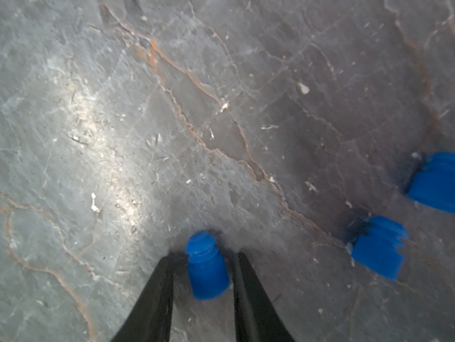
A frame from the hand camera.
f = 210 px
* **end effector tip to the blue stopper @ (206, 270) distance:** 0.7 cm
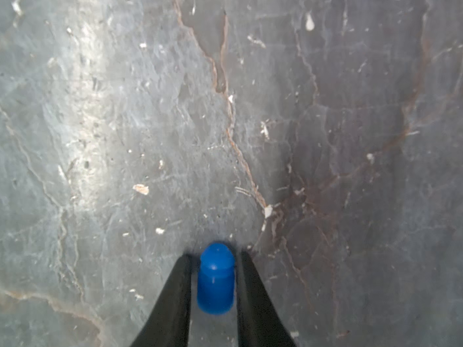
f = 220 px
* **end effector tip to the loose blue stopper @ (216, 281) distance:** 0.7 cm
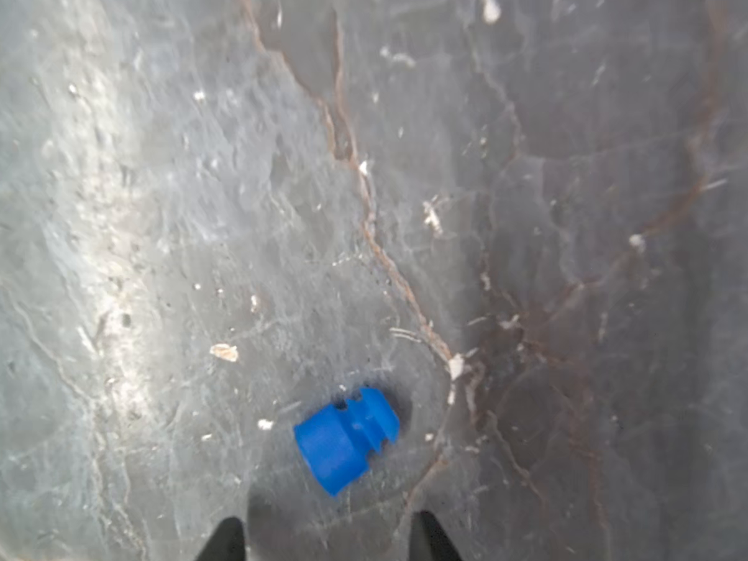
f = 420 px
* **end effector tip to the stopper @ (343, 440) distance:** 2.4 cm
